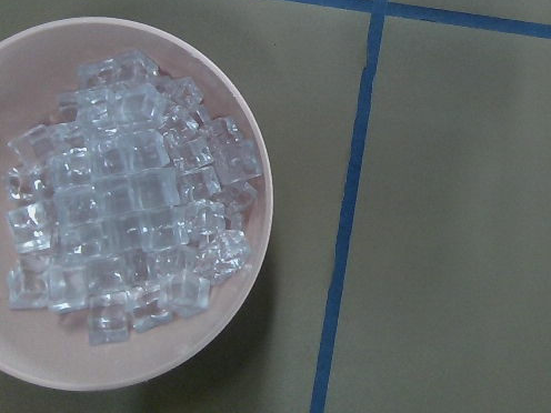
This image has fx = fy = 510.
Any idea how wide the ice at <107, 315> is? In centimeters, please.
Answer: Looks like 2.3 centimeters.
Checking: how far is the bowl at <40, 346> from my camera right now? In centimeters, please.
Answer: Depth: 29.9 centimeters.
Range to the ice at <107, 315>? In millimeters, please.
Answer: 317 millimeters.
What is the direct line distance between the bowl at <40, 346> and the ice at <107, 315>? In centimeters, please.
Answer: About 3.8 centimeters, straight-line.
